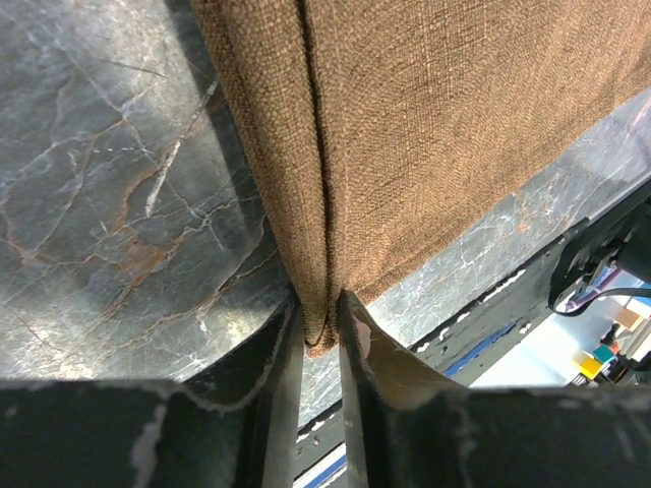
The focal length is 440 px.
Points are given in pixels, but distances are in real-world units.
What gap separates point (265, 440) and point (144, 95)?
67 mm

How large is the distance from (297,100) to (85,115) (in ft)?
0.13

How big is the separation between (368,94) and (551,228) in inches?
8.45

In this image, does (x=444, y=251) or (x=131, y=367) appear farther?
(x=444, y=251)

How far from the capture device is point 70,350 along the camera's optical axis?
105 mm

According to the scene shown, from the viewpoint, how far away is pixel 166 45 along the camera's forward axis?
82 millimetres

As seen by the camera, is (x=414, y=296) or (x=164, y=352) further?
(x=414, y=296)

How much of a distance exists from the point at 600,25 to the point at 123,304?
0.645 feet

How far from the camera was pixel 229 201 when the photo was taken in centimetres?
11.1

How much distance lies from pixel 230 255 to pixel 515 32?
0.364 ft

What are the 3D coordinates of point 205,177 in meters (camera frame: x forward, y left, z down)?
(0.103, 0.028, -0.016)

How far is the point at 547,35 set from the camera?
150mm

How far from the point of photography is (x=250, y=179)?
0.368 feet

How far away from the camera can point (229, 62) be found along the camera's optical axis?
0.281 ft

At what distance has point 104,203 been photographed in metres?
0.09

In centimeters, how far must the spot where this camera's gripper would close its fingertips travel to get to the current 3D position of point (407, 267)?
4.3

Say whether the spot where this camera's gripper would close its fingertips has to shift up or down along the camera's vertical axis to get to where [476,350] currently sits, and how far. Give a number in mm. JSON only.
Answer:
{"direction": "down", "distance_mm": 57}

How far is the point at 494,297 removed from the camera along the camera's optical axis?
28.1cm

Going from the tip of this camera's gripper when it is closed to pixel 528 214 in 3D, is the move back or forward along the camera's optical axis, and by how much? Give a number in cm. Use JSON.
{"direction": "forward", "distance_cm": 9.1}

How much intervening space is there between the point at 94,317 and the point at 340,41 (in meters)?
0.09

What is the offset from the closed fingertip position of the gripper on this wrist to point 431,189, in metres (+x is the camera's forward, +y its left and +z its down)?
(0.006, -0.040, -0.038)

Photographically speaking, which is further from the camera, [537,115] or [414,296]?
[414,296]

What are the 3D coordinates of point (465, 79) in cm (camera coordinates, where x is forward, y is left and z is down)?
(13.3, -4.2, -5.0)

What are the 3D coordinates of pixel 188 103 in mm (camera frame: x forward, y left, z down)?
(91, 28, -29)

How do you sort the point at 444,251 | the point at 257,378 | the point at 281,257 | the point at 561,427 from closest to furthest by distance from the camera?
the point at 561,427 → the point at 257,378 → the point at 281,257 → the point at 444,251

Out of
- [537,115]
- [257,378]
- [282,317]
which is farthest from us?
[537,115]

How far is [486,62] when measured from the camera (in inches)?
5.34
